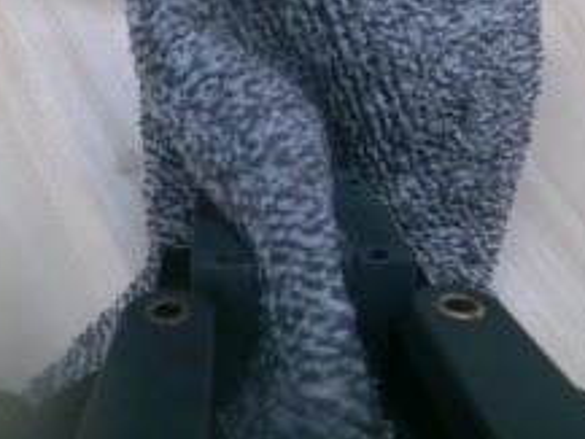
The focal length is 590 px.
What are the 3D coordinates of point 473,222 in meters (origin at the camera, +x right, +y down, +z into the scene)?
(0.031, 0.000, 0.106)

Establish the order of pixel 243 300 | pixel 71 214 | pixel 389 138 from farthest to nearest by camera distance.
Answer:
pixel 71 214 > pixel 389 138 > pixel 243 300

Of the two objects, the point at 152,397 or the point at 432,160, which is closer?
the point at 152,397

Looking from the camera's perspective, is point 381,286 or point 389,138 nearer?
point 381,286

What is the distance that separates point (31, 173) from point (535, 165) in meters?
0.115

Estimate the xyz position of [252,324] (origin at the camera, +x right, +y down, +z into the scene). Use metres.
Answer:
(-0.006, 0.014, 0.078)

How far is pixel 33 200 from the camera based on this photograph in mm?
126

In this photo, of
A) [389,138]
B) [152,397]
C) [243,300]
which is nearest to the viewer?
[152,397]

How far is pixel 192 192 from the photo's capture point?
9.4 centimetres

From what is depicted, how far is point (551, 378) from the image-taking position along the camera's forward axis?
62mm

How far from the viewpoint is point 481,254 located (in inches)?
4.25

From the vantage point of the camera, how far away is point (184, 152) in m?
0.087

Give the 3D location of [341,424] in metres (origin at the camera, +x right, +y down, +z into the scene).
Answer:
(0.006, 0.025, 0.075)

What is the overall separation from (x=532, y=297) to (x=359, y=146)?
58 millimetres

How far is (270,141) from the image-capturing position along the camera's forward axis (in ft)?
0.267

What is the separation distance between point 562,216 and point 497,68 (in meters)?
0.052

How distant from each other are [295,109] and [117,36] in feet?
0.255

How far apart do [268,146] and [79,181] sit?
0.065 metres

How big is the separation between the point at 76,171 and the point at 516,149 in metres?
0.090

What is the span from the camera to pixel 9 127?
130 millimetres

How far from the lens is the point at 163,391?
0.057 meters

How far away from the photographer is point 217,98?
8.3cm

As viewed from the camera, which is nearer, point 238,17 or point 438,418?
point 438,418
